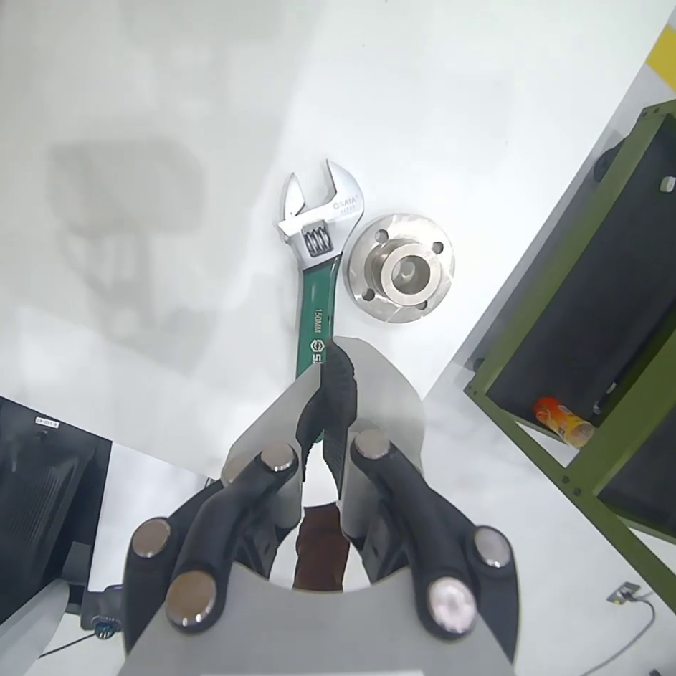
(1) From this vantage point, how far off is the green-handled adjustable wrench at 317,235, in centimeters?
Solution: Close to 17 cm.
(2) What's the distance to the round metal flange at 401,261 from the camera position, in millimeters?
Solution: Around 169 mm.
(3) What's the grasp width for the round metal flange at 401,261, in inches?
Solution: Somewhere near 2 in.
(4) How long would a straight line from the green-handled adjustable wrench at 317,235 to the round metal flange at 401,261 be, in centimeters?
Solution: About 4 cm, straight-line.
